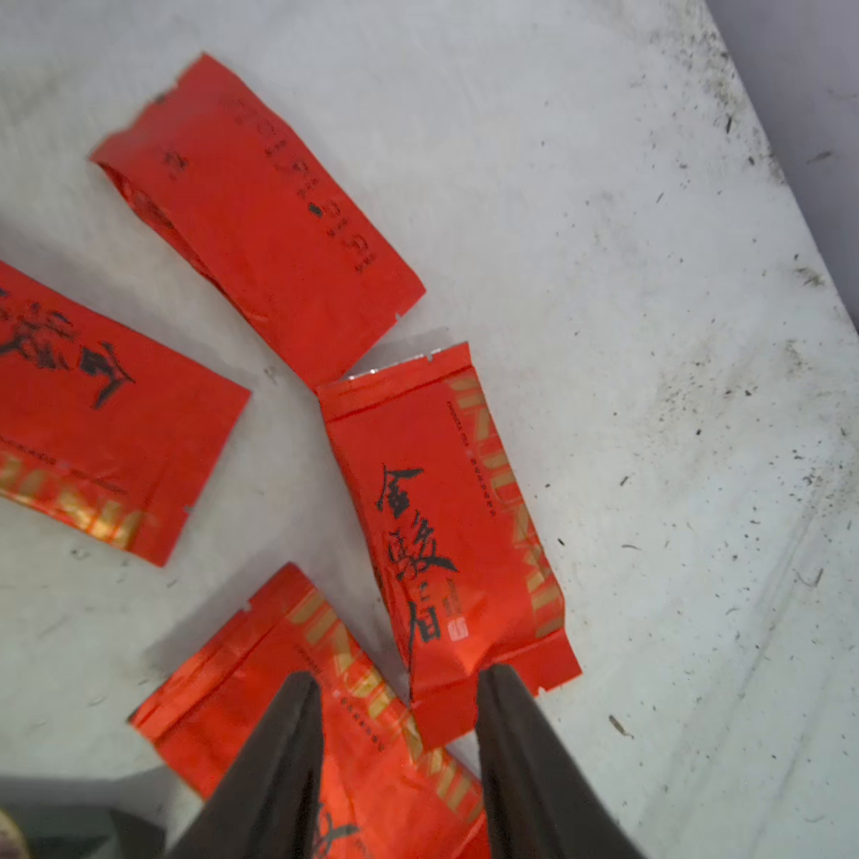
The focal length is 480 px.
Query: Tell me if the red packet located at <212, 168> is wider than 9 cm.
Result: no
